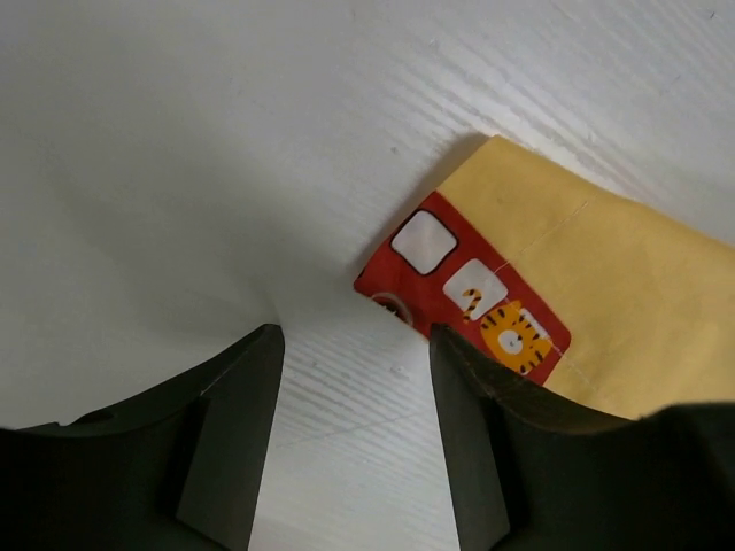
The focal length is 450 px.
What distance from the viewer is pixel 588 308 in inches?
6.29

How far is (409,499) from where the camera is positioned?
17.9cm

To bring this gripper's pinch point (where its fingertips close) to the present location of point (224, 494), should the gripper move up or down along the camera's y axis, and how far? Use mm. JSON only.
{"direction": "down", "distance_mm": 28}

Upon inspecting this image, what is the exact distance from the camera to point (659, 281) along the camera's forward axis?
160 millimetres

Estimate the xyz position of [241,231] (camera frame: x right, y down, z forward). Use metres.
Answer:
(-0.038, -0.015, 0.134)

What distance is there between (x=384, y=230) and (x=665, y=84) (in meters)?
0.097

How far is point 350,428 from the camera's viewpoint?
6.43 inches

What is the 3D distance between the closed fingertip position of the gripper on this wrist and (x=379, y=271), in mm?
22

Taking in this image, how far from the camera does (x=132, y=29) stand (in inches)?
4.43

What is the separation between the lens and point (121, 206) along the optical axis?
12.6 centimetres

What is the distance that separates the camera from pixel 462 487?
0.335 feet

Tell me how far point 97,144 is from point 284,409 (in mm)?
100

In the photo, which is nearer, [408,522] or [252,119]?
[252,119]

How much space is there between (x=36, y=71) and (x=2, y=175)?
0.095ft

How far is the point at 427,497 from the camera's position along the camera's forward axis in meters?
0.180

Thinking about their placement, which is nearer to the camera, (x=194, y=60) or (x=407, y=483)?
(x=194, y=60)

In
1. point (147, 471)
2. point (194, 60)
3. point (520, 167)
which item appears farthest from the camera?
point (520, 167)

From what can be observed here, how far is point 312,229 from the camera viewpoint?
13.7 cm

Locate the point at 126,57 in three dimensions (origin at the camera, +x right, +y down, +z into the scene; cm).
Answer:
(-6.3, -5.8, 11.4)

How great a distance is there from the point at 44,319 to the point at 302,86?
4.08 inches

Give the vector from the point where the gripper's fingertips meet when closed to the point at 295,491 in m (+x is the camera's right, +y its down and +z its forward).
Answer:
(-0.023, 0.063, 0.020)

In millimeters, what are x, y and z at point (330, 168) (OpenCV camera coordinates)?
(-12, -33, 131)

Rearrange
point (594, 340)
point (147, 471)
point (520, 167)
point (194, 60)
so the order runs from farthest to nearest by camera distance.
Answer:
point (594, 340) > point (520, 167) > point (194, 60) > point (147, 471)

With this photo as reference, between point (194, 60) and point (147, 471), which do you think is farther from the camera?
point (194, 60)

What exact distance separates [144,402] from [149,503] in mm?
24

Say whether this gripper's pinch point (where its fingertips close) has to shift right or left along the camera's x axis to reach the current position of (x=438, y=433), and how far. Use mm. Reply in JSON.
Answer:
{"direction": "right", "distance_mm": 31}

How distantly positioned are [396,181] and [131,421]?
0.095 metres
